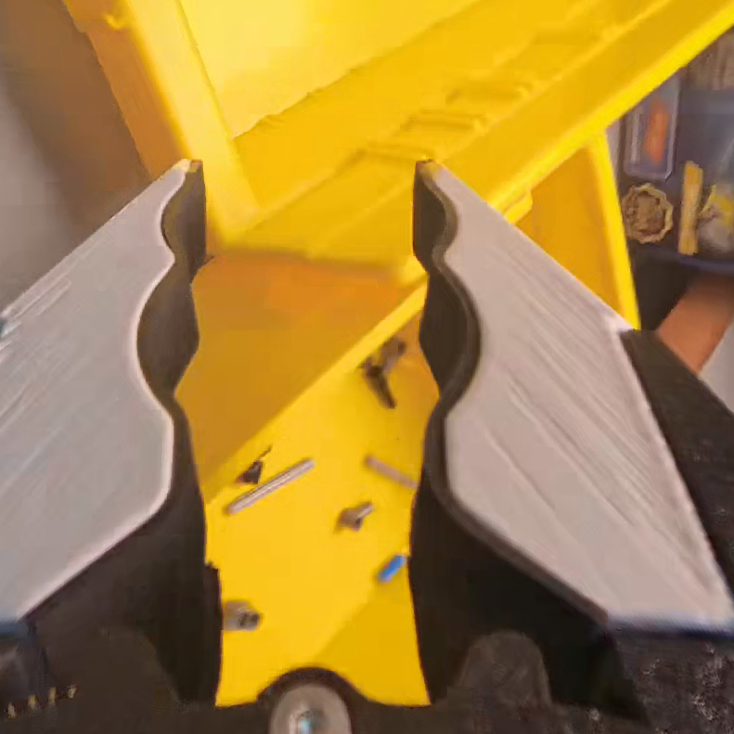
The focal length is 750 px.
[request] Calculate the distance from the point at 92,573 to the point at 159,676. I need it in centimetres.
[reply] ~1.2 cm
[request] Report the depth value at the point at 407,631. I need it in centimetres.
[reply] Roughly 34.3 cm.
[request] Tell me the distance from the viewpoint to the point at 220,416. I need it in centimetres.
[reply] It's roughly 15.7 cm from the lens.
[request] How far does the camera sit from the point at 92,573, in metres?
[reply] Its depth is about 0.068 m.
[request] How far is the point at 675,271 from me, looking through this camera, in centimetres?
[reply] Around 45.9 cm.
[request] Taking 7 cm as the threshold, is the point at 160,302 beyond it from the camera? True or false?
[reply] true
